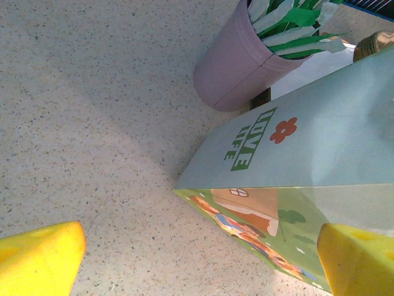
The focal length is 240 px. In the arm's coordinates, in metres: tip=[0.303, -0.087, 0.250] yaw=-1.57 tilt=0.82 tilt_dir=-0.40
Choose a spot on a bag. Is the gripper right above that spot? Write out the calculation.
Bag: pixel (307, 141)
Going straight down, the gripper lands at: (130, 219)
Error right in the picture ~ 0.072 m
Error up in the picture ~ 0.048 m
Picture right, in the arm's axes = (cos(yaw), sin(yaw)) = (cos(-1.57), sin(-1.57)) = (0.001, -1.000)
Picture up, in the arm's axes = (-sin(yaw), cos(yaw)) = (1.000, 0.001)
Move = error right * picture right + error up * picture up = 0.072 * (0.001, -1.000) + 0.048 * (1.000, 0.001) = (0.048, -0.072) m
Goal = tip + move = (0.303, -0.087) + (0.048, -0.072) = (0.351, -0.159) m
Distance to move = sqrt(0.048**2 + (-0.072)**2) = 0.087 m
Lined up (within 0.02 m)? 0.087 >= 0.02, so no
